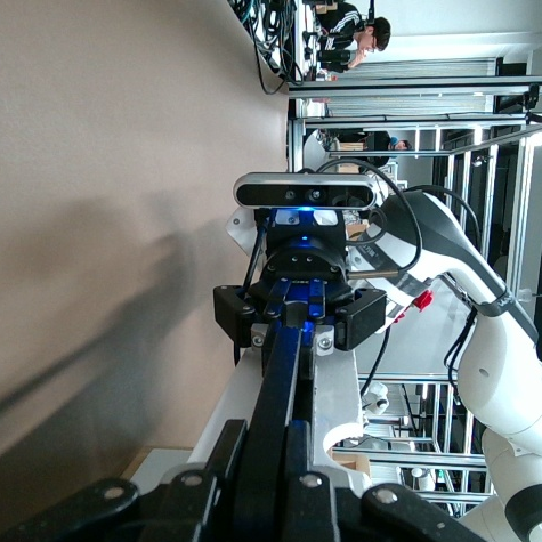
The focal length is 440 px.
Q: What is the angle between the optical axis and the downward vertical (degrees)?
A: 81 deg
